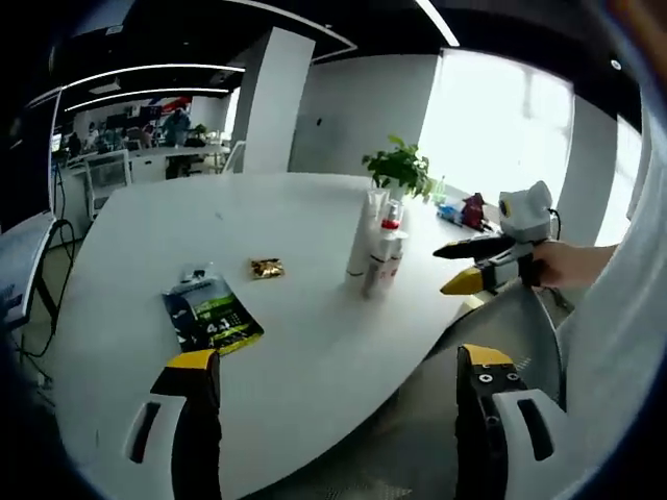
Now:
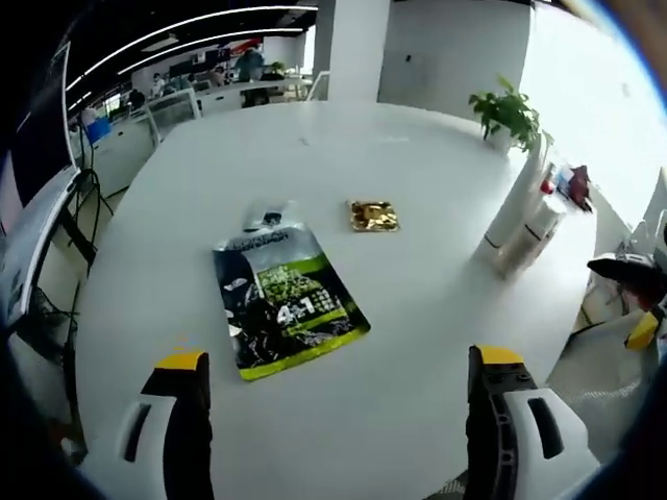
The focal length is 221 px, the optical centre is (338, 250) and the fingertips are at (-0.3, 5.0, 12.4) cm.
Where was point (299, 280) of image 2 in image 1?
[219, 309]
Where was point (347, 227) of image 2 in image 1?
[248, 277]
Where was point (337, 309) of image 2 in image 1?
[242, 324]
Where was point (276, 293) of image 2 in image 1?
[205, 317]
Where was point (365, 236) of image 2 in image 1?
[260, 281]
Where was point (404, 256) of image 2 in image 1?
[287, 291]
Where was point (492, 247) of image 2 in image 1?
[351, 276]
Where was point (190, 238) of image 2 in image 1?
[141, 286]
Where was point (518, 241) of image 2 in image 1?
[369, 267]
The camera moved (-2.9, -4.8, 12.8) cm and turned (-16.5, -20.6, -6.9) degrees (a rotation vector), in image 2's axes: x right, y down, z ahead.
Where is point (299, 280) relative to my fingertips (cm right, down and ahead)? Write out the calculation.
Same point in image 1: (219, 309)
Lens distortion: too large to triangulate
Estimated depth ≈ 21.0 cm
Right of the camera = (x − centre x) × depth / focal length = (299 − 338) × 21.0 / 221 = -3.7 cm
Down from the camera = (y − centre y) × depth / focal length = (280 − 250) × 21.0 / 221 = 2.9 cm
From the fingertips = (right, down, depth) − fingertips = (-3.7, 2.9, 21.0) − (-0.3, 5.0, 12.4) = (-3.4, -2.1, 8.6) cm
Between the fingers? no
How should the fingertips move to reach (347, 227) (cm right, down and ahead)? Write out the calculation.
Same point in image 1: (248, 277)
Lens distortion: too large to triangulate
Estimated depth ≈ 26.9 cm
Right of the camera = (x − centre x) × depth / focal length = (347 − 338) × 26.9 / 221 = 1.1 cm
Down from the camera = (y − centre y) × depth / focal length = (227 − 250) × 26.9 / 221 = -2.8 cm
From the fingertips = (right, down, depth) − fingertips = (1.1, -2.8, 26.9) − (-0.3, 5.0, 12.4) = (1.4, -7.8, 14.5) cm
Between the fingers? no
